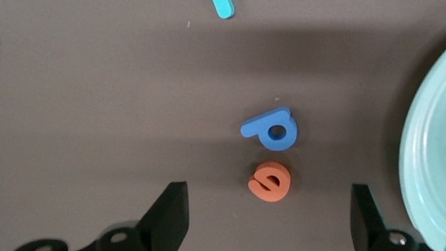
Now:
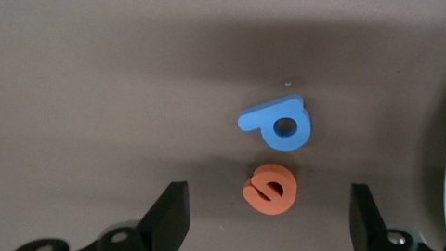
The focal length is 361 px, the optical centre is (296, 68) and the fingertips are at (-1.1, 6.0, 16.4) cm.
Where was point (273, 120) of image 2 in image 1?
[267, 127]
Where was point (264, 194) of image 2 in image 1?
[265, 185]
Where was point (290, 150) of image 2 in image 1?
[282, 149]
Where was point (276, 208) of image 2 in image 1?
[275, 196]
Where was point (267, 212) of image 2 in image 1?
[268, 200]
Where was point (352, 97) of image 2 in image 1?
[328, 105]
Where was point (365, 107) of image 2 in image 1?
[338, 112]
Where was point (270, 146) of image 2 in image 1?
[267, 148]
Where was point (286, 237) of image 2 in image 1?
[286, 219]
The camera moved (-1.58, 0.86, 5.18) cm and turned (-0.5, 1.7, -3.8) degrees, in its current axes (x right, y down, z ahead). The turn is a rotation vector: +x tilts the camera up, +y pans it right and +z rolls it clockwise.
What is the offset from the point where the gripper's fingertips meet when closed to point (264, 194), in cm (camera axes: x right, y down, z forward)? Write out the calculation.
Match in image 1: (265, 185)
Lens distortion: small
With the camera's turn undone = (265, 185) rotated by (0.5, -1.7, 3.8) degrees = (247, 179)
Shift in x = 247 - 264 = -17 px
Pixels from centre = 247 - 296 = -49 px
Depth = (focal length * move right - pixels from centre * move ahead) / shift = (361 * (-1.58) - (-49) * 5.18) / (-17) = (-570.38 - (-253.82)) / (-17) = -316.56 / (-17) = 18.6 cm
Right of the camera = (x - centre x) * depth / focal length = (264 - 296) * 18.6 / 361 = -1.6 cm
Down from the camera = (y - centre y) * depth / focal length = (194 - 68) * 18.6 / 361 = 6.5 cm
Offset = (right, down, depth) - fingertips = (-1.6, 6.5, 18.6) - (-1.1, 6.0, 16.4) = (-0.5, 0.5, 2.2) cm
Between the fingers? no
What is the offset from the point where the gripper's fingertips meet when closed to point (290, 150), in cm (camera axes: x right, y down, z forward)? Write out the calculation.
Match in image 1: (282, 149)
Lens distortion: small
With the camera's turn undone = (282, 149) rotated by (0.5, -1.7, 3.8) degrees = (266, 144)
Shift in x = 266 - 290 = -24 px
Pixels from centre = 266 - 296 = -30 px
Depth = (focal length * move right - pixels from centre * move ahead) / shift = (361 * (-1.58) - (-30) * 5.18) / (-24) = (-570.38 - (-155.4)) / (-24) = -414.98 / (-24) = 17.3 cm
Right of the camera = (x - centre x) * depth / focal length = (290 - 296) * 17.3 / 361 = -0.3 cm
Down from the camera = (y - centre y) * depth / focal length = (150 - 68) * 17.3 / 361 = 3.9 cm
Offset = (right, down, depth) - fingertips = (-0.3, 3.9, 17.3) - (-1.1, 6.0, 16.4) = (0.8, -2.1, 0.9) cm
Between the fingers? no
